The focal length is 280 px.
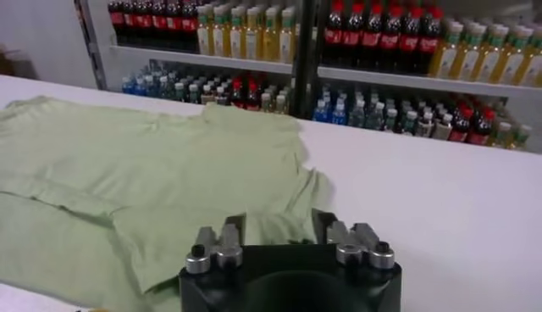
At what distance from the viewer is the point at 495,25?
99.8 centimetres

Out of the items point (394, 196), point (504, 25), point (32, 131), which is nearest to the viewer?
point (394, 196)

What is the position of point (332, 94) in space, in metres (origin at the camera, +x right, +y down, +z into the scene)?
(0.284, -0.304, 1.347)

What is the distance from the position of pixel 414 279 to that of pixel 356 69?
99.4 cm

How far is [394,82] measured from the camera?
3.628 feet

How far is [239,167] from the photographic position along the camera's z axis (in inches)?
15.02

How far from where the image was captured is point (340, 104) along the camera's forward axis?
1.24 metres

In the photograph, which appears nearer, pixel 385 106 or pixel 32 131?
pixel 32 131

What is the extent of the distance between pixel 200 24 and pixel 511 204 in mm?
1216

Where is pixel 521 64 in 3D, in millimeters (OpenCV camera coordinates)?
(897, -337, 999)

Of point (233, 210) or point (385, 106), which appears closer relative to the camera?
point (233, 210)

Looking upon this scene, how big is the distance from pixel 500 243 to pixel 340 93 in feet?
3.63

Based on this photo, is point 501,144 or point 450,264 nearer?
point 450,264

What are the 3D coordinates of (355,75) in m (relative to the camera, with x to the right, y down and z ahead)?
(0.328, -0.327, 1.117)

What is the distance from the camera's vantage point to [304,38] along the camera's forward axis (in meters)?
1.02

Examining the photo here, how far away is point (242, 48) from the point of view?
3.925ft

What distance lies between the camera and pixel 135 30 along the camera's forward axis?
4.115ft

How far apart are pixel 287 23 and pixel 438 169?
3.036ft

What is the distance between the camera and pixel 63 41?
2028 millimetres

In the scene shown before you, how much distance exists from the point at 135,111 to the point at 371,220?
44.2 centimetres

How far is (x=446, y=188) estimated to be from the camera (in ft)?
1.23

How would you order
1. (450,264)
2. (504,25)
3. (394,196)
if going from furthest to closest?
(504,25)
(394,196)
(450,264)

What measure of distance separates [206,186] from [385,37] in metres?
1.01
